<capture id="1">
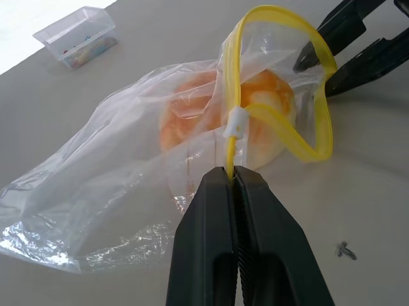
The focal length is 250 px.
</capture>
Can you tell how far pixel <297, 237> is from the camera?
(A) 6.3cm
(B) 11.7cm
A
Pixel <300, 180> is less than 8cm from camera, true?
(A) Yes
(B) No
B
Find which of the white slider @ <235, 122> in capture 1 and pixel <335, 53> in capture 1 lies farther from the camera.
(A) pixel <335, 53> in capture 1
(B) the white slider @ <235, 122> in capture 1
A
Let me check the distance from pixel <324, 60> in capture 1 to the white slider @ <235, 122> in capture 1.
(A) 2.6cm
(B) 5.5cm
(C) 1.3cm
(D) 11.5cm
D
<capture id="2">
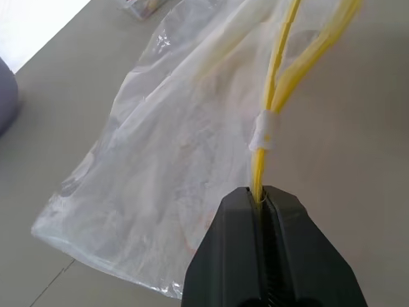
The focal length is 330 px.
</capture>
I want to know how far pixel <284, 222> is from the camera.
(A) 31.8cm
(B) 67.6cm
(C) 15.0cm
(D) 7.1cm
D
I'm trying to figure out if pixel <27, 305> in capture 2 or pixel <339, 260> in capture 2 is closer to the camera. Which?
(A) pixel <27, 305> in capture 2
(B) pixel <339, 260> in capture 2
B
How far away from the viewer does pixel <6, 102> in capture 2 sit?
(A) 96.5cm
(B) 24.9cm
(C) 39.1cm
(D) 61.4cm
C
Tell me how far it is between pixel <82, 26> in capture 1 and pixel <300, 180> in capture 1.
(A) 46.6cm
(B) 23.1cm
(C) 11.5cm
A
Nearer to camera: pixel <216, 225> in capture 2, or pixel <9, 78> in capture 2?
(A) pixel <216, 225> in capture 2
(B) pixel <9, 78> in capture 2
A
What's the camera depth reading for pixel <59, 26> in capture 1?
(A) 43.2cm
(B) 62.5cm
A
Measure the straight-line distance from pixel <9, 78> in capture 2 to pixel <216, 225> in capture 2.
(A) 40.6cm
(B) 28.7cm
A
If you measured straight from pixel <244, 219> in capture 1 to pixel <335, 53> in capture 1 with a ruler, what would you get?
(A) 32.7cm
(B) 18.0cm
B
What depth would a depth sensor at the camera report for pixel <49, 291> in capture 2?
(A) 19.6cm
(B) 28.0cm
A
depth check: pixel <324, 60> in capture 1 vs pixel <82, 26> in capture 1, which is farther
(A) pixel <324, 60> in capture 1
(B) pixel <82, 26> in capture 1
B
